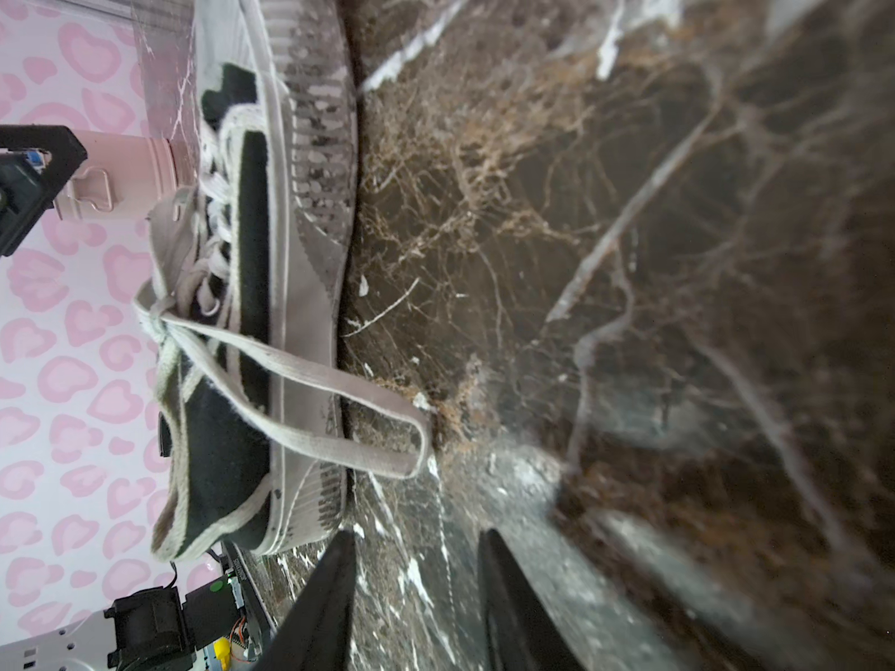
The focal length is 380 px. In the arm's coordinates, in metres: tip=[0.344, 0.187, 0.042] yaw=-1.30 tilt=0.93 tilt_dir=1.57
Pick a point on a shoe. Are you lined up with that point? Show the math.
Shoe: pixel (235, 306)
Where the gripper would land if lowered vertically: (495, 499)
Offset right in the picture ≈ -0.091 m
Offset up in the picture ≈ 0.047 m
Picture right, in the arm's axes = (cos(yaw), sin(yaw)) = (cos(-1.30), sin(-1.30)) = (0.267, -0.964)
Picture up, in the arm's axes = (-sin(yaw), cos(yaw)) = (0.964, 0.267)
Move = offset right × picture right + offset up × picture up = -0.091 × (0.267, -0.964) + 0.047 × (0.964, 0.267) = (0.021, 0.100) m
New position = tip + move = (0.344, 0.187) + (0.021, 0.100) = (0.365, 0.287) m
Length of the move = √(0.021² + 0.100²) = 0.102 m
Lined up (within 0.02 m)? 0.102 ≥ 0.02, so no
